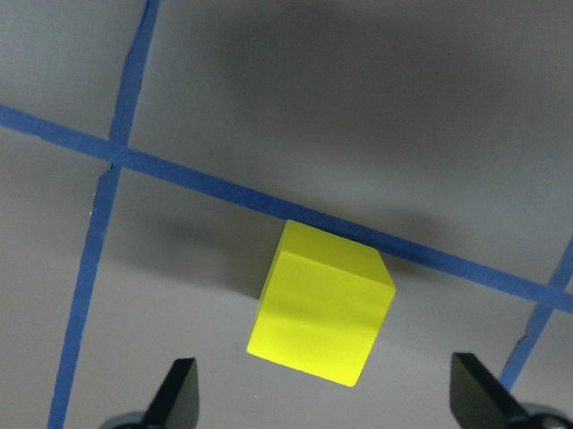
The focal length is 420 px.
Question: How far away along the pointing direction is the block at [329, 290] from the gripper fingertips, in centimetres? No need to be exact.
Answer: 1

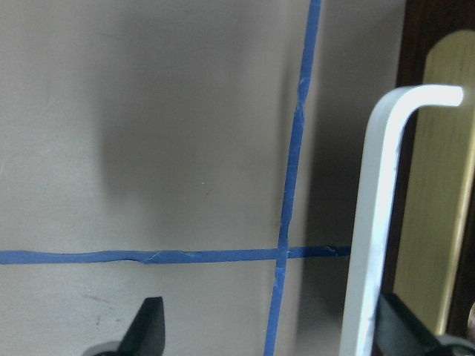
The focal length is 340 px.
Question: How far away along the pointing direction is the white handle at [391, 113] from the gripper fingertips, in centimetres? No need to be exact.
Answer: 2

